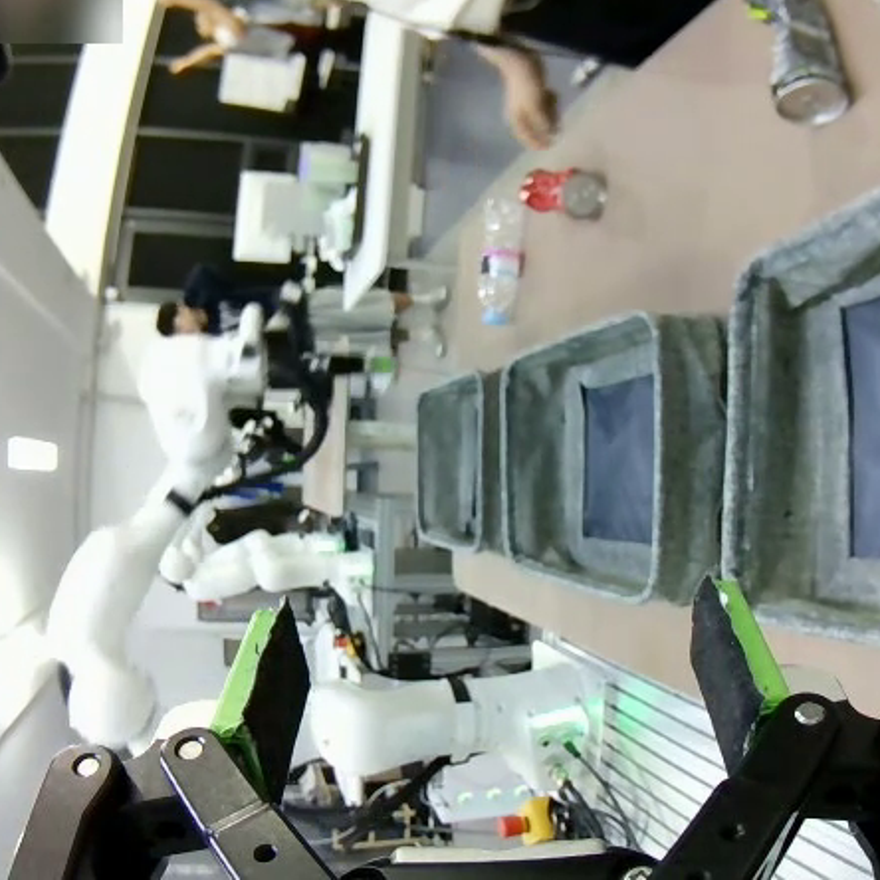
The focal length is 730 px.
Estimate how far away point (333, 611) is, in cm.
265.8
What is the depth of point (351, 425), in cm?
243.0
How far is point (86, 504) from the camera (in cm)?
540.4
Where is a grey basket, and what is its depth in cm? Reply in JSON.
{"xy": [672, 349], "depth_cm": 51.3}
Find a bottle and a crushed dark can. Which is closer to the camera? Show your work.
Bottle: pixel (502, 215), depth ≈ 94.0 cm
Crushed dark can: pixel (809, 82), depth ≈ 39.8 cm
Compare the depths: 39.8 < 94.0
Closer to the camera: crushed dark can
